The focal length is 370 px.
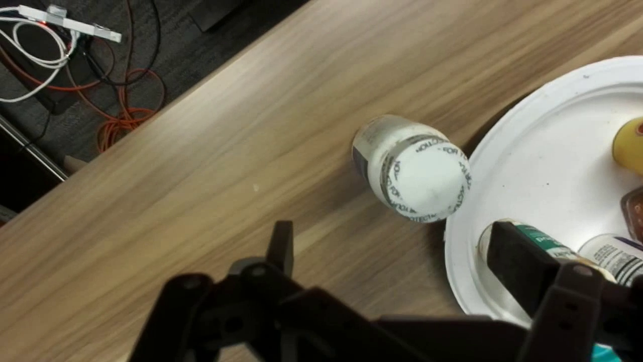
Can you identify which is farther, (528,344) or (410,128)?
(410,128)

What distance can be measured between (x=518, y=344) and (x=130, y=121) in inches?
54.35

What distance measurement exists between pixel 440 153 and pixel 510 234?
0.044 metres

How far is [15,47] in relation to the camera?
116.0 centimetres

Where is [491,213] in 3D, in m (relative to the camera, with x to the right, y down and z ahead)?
(0.120, 0.021, 0.262)

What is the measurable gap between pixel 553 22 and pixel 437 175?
0.152 meters

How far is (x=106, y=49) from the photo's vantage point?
47.01 inches

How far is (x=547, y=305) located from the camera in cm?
9.2

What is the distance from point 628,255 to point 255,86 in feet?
0.880

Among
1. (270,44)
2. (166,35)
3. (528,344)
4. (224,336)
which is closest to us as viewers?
(528,344)

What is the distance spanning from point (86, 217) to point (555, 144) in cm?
31.9

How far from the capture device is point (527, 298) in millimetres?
131

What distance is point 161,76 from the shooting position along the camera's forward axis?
1.230 metres

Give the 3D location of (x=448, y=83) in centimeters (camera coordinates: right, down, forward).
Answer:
(8.1, -6.5, 23.9)

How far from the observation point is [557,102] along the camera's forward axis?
0.224 metres

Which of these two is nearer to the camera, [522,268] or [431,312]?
[522,268]

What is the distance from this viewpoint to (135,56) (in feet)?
3.958

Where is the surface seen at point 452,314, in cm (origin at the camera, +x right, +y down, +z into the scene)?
(10.1, 10.2, 28.7)

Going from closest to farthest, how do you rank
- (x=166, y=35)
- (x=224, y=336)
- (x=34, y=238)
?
(x=224, y=336), (x=34, y=238), (x=166, y=35)

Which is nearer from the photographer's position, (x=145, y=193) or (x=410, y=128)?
(x=410, y=128)

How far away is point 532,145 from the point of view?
24.9 centimetres

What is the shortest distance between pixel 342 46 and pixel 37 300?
27.0 centimetres

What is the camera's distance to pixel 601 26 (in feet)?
0.777
